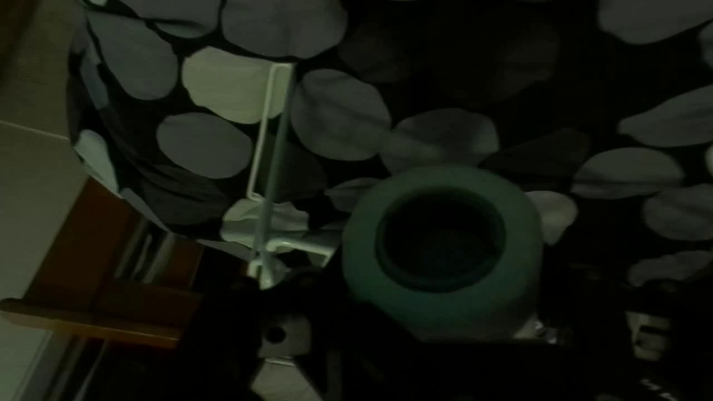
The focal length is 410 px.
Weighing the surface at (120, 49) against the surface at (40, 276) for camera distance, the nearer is the surface at (120, 49).
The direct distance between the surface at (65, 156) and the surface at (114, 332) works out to 1159mm.
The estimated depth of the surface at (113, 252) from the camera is 548mm.
